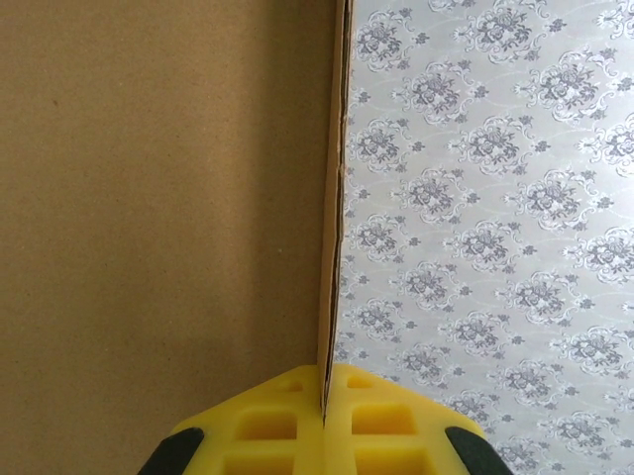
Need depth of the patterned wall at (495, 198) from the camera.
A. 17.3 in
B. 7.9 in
A
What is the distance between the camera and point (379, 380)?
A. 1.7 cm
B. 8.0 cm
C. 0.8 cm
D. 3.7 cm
B
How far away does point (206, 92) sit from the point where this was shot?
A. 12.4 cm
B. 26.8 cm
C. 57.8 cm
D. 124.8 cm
A
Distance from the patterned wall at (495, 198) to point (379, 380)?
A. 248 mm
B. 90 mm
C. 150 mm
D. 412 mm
D
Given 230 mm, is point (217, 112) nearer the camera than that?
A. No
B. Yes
B
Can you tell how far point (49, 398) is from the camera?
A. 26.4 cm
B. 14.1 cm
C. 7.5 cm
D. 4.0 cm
B
